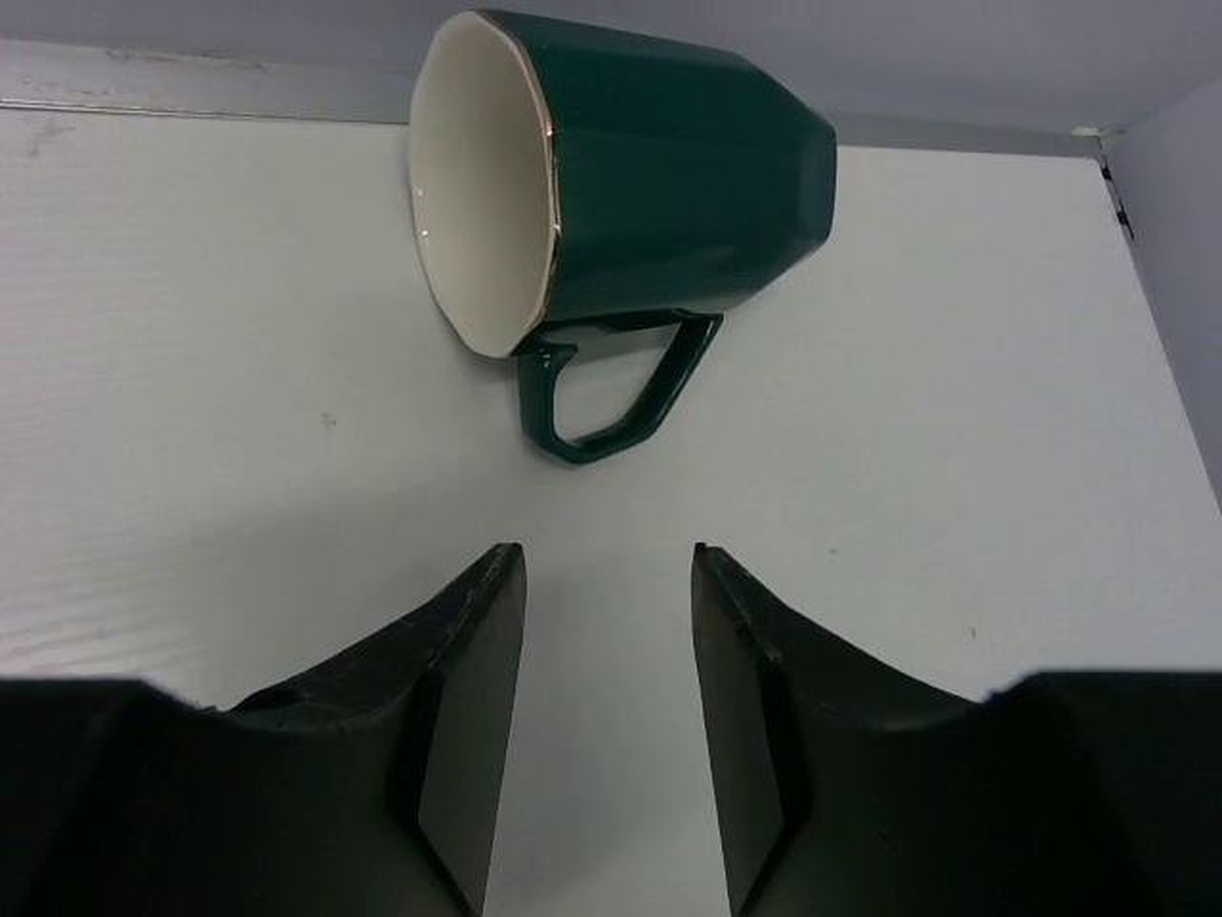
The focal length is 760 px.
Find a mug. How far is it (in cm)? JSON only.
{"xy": [613, 180], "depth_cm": 17.2}
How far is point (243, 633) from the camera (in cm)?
18.5
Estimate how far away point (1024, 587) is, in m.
0.318
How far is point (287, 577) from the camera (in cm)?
19.2
